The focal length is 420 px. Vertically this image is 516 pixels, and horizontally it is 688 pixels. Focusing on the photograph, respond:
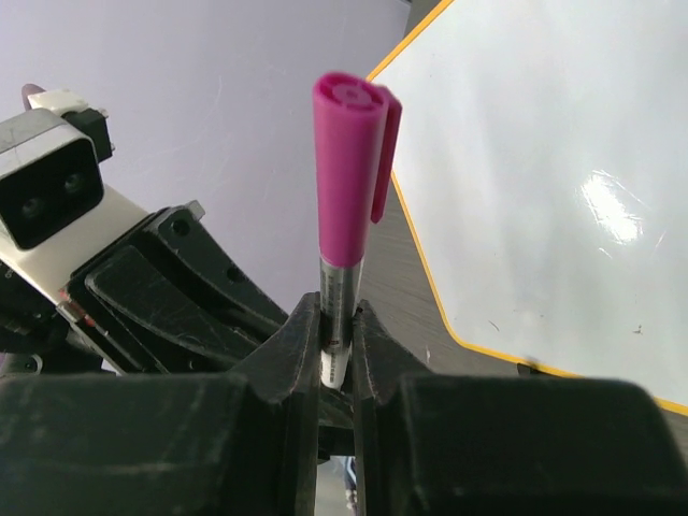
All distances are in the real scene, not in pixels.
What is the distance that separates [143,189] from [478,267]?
60.7 cm

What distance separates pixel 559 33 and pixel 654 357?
0.18 m

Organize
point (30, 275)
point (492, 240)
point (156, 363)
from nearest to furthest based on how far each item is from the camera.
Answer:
point (30, 275)
point (156, 363)
point (492, 240)

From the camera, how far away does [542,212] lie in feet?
0.89

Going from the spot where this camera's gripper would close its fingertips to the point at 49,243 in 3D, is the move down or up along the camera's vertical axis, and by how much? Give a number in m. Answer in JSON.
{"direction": "up", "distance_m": 0.024}

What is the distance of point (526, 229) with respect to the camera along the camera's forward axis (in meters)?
0.29

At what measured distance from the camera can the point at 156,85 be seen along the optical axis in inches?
27.78

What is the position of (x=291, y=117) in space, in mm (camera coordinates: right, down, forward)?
(-100, -262, 786)

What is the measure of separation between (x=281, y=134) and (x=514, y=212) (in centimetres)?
58.3

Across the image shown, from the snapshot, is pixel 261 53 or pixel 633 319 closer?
pixel 633 319

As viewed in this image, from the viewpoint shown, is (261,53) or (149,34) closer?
(149,34)

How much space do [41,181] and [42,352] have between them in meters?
0.15

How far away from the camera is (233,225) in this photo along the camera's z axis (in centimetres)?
78.5

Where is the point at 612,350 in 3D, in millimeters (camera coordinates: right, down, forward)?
(166, 58, 260)

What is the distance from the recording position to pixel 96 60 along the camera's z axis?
2.203 ft

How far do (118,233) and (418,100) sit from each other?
0.799 ft

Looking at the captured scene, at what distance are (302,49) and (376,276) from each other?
17.47 inches

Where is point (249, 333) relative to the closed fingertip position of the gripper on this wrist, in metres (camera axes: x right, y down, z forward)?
(-0.040, 0.016, 0.037)

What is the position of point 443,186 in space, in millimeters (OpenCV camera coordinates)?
(81, -59, 350)

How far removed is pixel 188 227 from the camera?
193 mm

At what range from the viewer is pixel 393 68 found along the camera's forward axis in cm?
34.5

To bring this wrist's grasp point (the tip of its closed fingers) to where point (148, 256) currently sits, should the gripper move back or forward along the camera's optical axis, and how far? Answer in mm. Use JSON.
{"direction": "forward", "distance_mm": 38}

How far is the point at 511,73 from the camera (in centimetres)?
24.8

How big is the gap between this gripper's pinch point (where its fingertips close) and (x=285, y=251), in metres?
0.69

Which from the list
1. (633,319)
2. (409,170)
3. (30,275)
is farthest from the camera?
(409,170)

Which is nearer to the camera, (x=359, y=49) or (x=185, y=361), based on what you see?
(x=185, y=361)

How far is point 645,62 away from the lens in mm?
185
